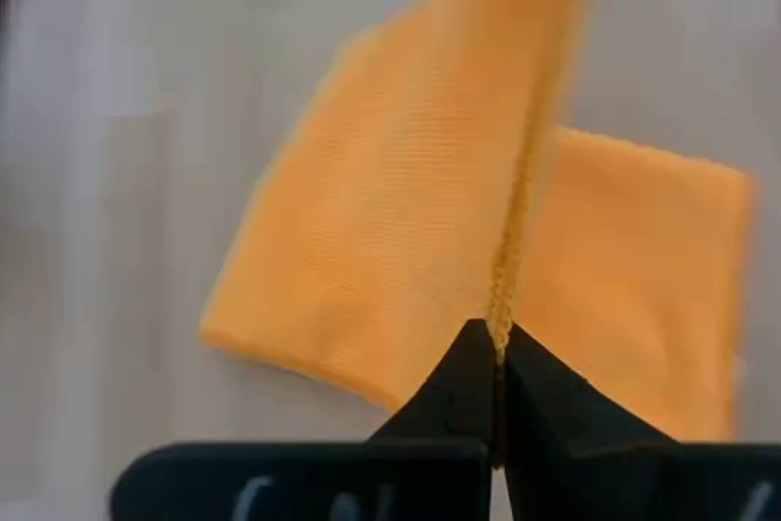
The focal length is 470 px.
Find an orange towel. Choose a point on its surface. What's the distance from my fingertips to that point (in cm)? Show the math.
Where the fingertips would meet: at (499, 340), depth ≈ 10.9 cm
Orange towel: at (356, 281), depth ≈ 20.4 cm
Ahead = object depth − fingertip depth = 20.4 − 10.9 = 9.5 cm
Right of the fingertips ≈ -5.3 cm
Down from the fingertips ≈ -1.0 cm
Distance = √(ahead² + right² + down²) = √(9.5² + (-5.3)² + (-1.0)²) = 10.9 cm
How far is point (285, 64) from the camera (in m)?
0.26
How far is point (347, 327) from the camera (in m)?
0.20
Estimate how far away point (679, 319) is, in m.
0.21
